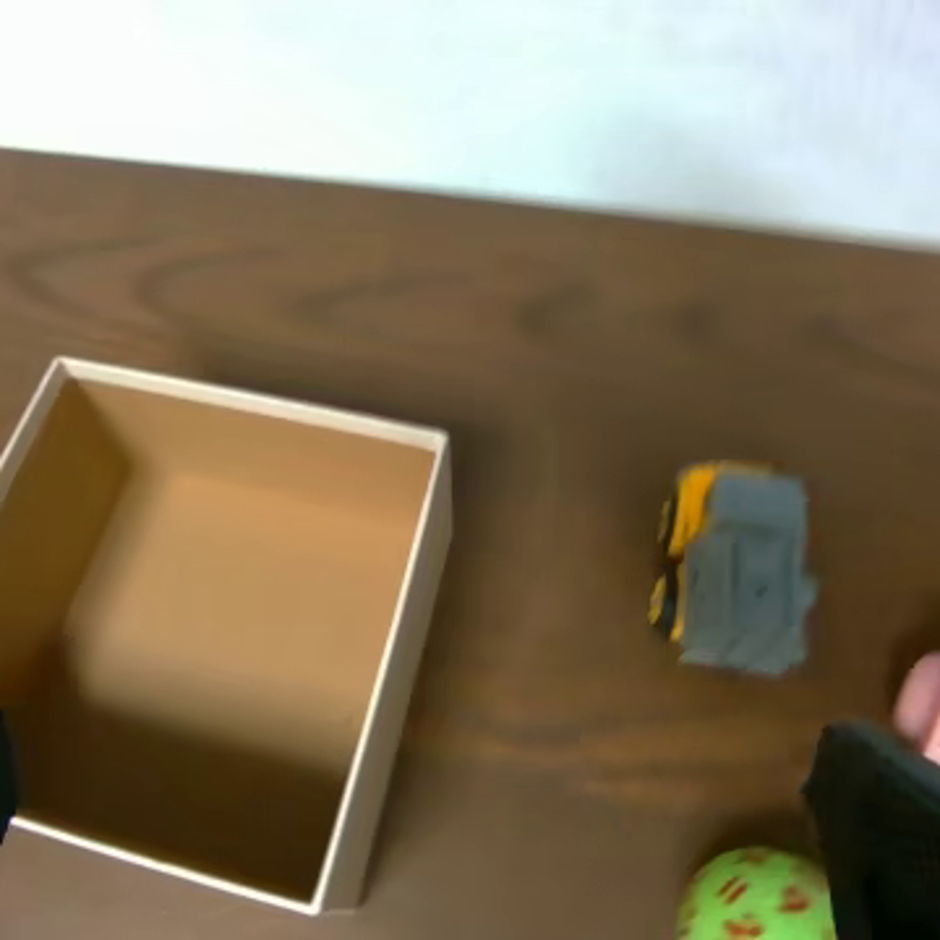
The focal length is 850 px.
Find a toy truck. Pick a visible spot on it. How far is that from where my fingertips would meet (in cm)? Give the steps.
Where the fingertips would meet: pixel (403, 777), depth: about 9.5 cm
Toy truck: pixel (735, 591), depth: about 35.0 cm
Ahead = object depth - fingertip depth = 35.0 - 9.5 = 25.5 cm
Right of the fingertips: about 13.7 cm
Down from the fingertips: about 1.7 cm
Straight-line distance = sqrt(ahead^2 + right^2 + down^2) = sqrt(25.5^2 + 13.7^2 + 1.7^2) = 29.0 cm
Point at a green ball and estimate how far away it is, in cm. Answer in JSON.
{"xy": [758, 896], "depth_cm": 30.3}
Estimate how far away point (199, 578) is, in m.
0.441
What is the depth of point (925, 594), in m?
0.410
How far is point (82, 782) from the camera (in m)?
0.397
